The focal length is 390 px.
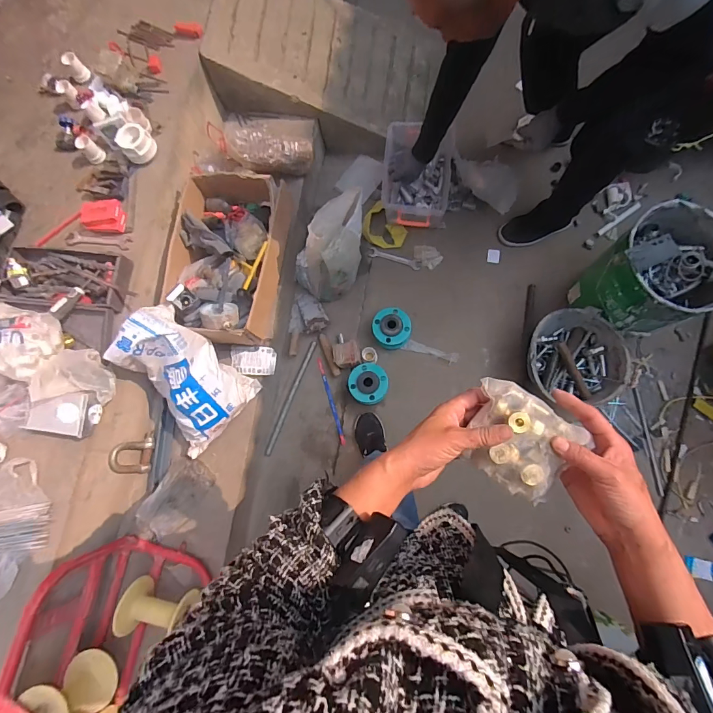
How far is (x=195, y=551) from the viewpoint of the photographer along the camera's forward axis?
3.708 ft

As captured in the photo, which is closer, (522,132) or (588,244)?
(522,132)

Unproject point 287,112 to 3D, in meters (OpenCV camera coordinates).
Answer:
(-0.255, -0.897, 1.417)

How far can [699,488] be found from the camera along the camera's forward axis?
3.934ft

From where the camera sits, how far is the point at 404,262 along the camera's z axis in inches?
56.38

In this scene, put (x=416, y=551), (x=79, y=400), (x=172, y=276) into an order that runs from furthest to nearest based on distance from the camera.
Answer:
1. (x=172, y=276)
2. (x=79, y=400)
3. (x=416, y=551)

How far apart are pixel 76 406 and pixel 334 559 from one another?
94.1 cm

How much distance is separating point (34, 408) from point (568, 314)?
59.54 inches

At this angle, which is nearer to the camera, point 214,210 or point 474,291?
point 214,210

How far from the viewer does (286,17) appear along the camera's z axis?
1.39 meters

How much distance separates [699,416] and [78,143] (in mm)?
2116

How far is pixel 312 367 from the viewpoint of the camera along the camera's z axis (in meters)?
1.35

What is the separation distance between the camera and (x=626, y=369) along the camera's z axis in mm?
1167

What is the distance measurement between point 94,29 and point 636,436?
2241mm

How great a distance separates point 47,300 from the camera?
1.03 metres

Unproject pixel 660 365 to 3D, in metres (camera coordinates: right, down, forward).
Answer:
(1.041, 0.032, 1.320)

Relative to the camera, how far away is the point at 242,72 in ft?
4.30

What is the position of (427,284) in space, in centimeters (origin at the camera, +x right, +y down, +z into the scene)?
(26.1, -26.3, 141.0)

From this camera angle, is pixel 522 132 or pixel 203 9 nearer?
pixel 522 132

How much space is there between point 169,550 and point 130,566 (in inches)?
5.18

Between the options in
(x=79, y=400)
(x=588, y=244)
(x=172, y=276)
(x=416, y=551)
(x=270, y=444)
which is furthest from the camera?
(x=588, y=244)

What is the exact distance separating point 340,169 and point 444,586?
164.4cm

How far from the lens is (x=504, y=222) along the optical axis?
1.43 m
